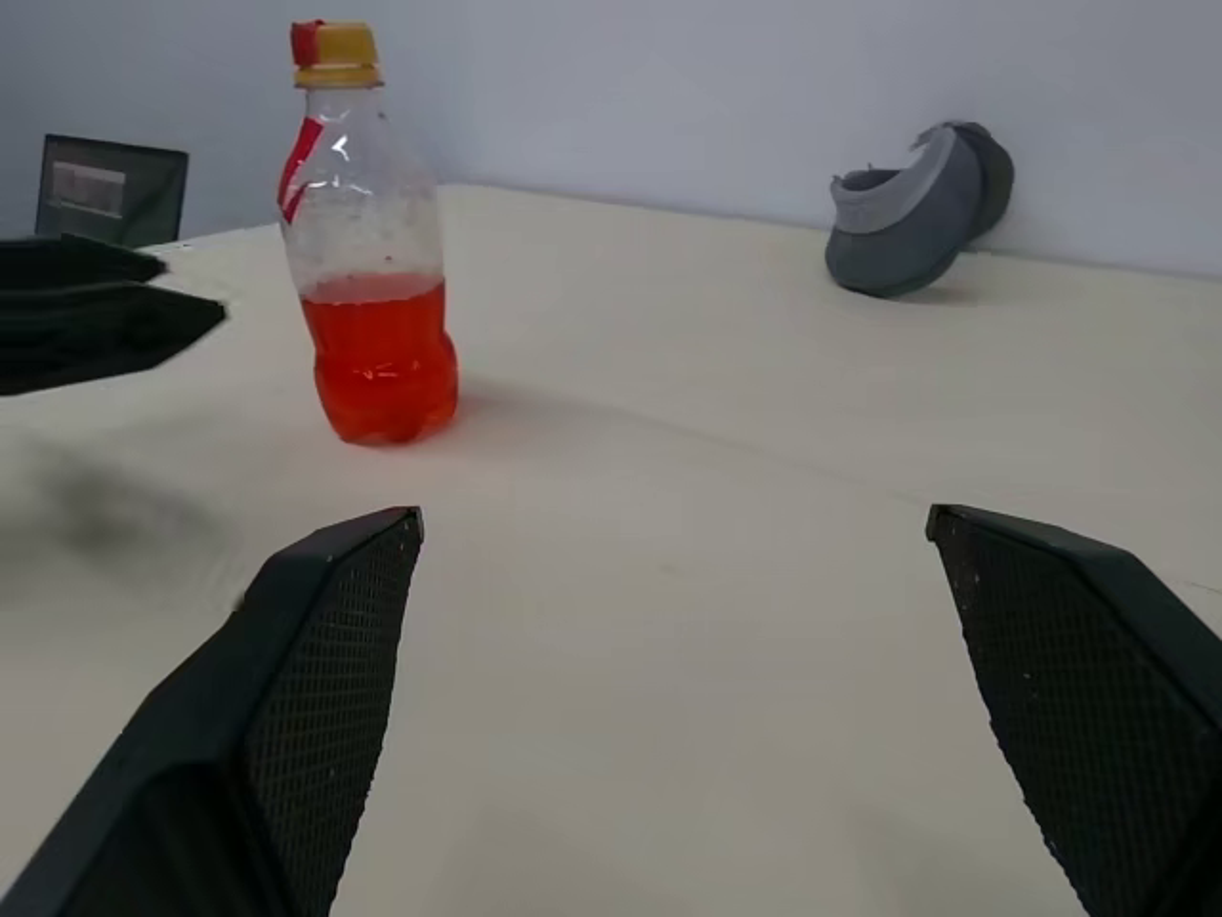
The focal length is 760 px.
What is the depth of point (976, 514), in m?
0.094
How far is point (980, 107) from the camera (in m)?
0.553
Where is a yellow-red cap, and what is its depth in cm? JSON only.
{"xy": [333, 52], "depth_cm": 26.4}
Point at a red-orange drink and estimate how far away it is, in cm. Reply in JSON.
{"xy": [384, 363], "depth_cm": 31.5}
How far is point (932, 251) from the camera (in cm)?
47.8
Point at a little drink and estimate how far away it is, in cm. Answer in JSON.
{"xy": [358, 201], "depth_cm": 28.1}
